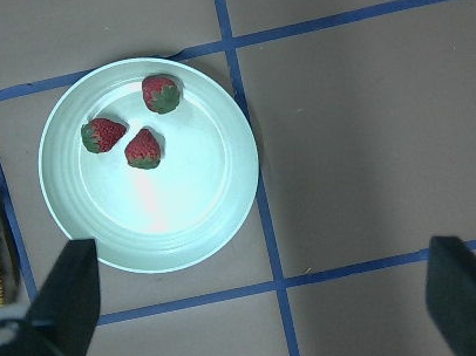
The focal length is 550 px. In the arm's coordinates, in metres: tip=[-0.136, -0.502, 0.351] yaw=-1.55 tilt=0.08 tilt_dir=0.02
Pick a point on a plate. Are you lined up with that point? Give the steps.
Plate: at (179, 211)
Where the gripper would land: (244, 109)
Error right in the picture ≈ -0.062 m
Error up in the picture ≈ -0.095 m
Picture right, in the arm's axes = (cos(yaw), sin(yaw)) = (cos(-1.55), sin(-1.55)) = (0.021, -1.000)
Picture up, in the arm's axes = (-sin(yaw), cos(yaw)) = (1.000, 0.021)
Move = error right · picture right + error up · picture up = -0.062 · (0.021, -1.000) + (-0.095) · (1.000, 0.021) = (-0.096, 0.060) m
New position = tip + move = (-0.136, -0.502) + (-0.096, 0.060) = (-0.232, -0.442) m
Distance to move = √((-0.096)² + 0.060²) = 0.113 m
Lined up (within 0.02 m)? 0.113 ≥ 0.02, so no
